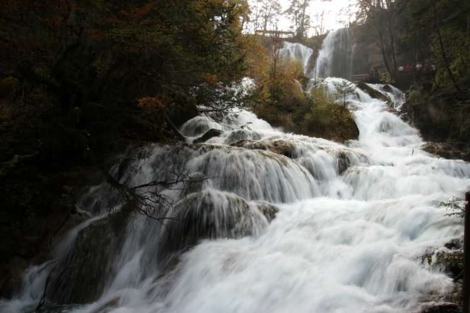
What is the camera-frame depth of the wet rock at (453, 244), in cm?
378.7
